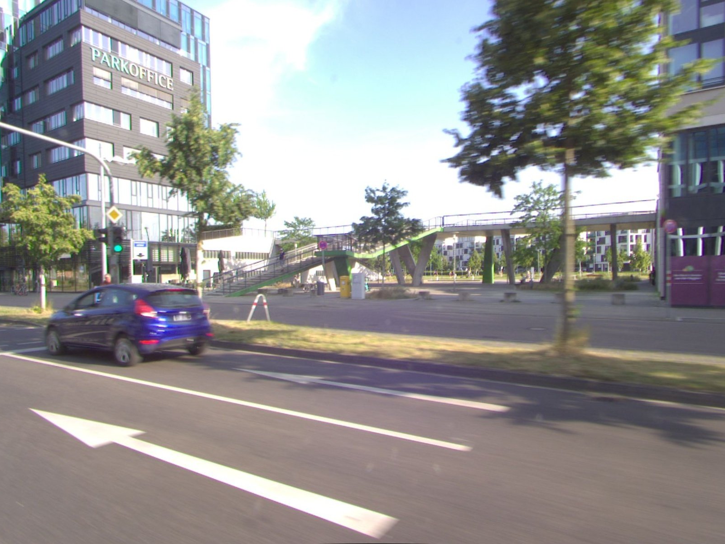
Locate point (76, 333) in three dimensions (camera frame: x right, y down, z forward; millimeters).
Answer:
(-5620, 1171, 8875)

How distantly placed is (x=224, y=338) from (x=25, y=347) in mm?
5152

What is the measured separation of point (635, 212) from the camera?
46.2 metres

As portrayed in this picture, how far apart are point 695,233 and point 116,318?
19.8m

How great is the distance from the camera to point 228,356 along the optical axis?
913cm

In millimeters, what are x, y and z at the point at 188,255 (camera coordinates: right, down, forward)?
(-18005, -1655, 46525)

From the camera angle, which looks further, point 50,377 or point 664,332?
point 664,332

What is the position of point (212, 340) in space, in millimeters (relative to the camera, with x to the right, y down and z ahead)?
(-2788, 1226, 8313)

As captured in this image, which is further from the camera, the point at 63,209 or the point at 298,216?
the point at 298,216

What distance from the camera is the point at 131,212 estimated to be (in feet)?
156

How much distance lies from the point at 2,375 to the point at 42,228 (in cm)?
1300

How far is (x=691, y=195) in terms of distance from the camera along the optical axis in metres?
17.2

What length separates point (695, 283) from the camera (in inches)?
674

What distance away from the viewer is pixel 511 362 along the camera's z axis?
7.24 metres

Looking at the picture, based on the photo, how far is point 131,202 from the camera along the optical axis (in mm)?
47627

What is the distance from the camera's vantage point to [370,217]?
2979cm

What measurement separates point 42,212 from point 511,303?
20247mm

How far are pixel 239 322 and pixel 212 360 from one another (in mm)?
6943

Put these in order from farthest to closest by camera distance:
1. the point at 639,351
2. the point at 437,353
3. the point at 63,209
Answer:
the point at 63,209 > the point at 639,351 > the point at 437,353

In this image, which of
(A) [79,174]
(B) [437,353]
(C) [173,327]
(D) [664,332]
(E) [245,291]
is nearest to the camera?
(C) [173,327]

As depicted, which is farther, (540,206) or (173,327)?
(540,206)

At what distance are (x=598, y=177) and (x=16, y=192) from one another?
20.5 m

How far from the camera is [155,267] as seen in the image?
47958 mm
